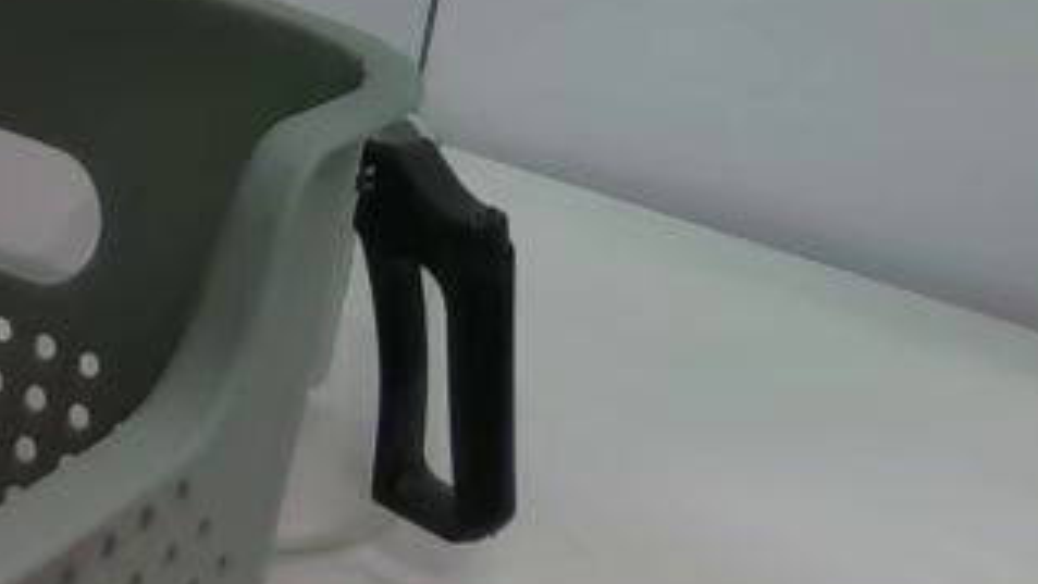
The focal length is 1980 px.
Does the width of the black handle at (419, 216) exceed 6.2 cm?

no

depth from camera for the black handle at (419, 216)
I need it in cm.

About 52.9 cm from the camera.

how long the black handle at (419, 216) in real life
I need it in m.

Around 0.110 m, longest side.

